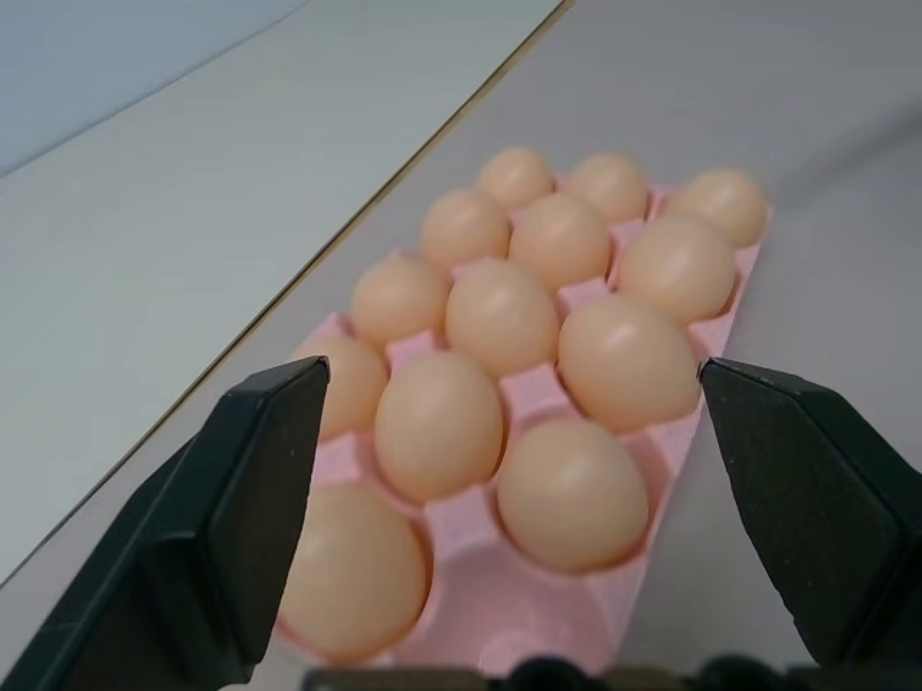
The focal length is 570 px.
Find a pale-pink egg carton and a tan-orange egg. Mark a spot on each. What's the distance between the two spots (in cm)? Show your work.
Pale-pink egg carton: at (497, 611), depth ≈ 13.5 cm
Tan-orange egg: at (571, 490), depth ≈ 13.3 cm
Difference in the image plane ≈ 3.4 cm
Depth difference = 13.5 − 13.3 = 0.2 cm
Distance = √(difference in the image plane² + depth difference²) = √(3.4² + 0.2²) = 3.4 cm
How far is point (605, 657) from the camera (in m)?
0.12
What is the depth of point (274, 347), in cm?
24.6
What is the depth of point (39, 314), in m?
0.30
